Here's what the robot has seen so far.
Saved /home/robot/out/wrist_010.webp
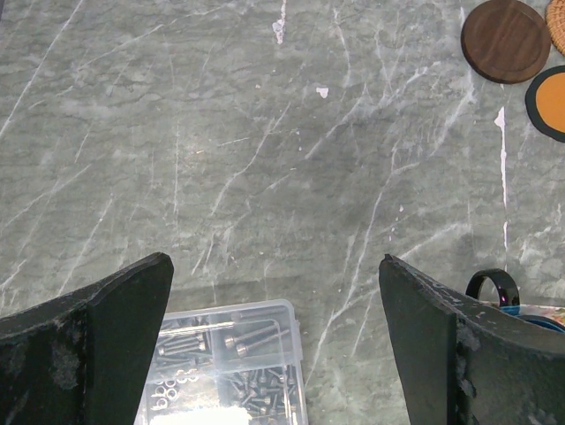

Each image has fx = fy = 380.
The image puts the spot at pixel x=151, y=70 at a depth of 37 cm.
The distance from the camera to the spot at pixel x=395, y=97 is 37 cm.
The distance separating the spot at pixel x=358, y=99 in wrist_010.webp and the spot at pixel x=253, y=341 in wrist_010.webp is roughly 24 cm.
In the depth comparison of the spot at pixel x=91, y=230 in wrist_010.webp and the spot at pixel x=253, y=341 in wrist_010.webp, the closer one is the spot at pixel x=253, y=341 in wrist_010.webp.
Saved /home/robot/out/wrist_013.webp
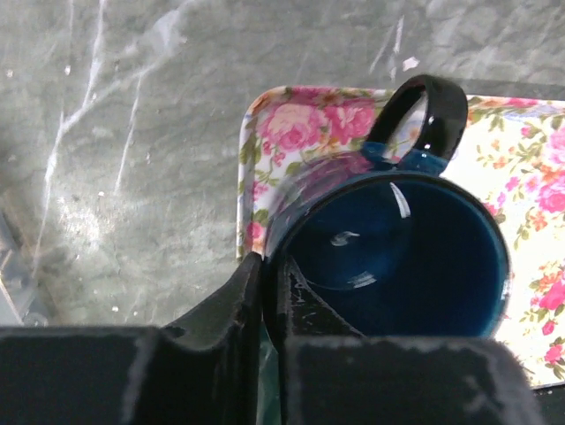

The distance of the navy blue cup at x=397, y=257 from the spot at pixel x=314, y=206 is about 8 cm.
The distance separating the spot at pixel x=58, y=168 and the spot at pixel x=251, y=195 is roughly 9 cm.
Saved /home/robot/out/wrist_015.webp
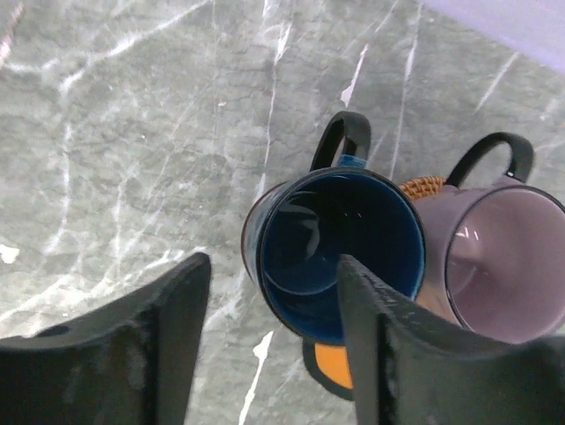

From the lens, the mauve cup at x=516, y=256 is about 25 cm away.
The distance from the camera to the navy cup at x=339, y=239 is 27 cm.
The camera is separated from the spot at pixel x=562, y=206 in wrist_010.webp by 36 cm.
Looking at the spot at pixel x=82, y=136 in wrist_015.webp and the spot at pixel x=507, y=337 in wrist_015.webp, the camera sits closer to the spot at pixel x=507, y=337 in wrist_015.webp.
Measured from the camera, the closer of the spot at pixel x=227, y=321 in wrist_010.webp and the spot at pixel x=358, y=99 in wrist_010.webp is the spot at pixel x=227, y=321 in wrist_010.webp.
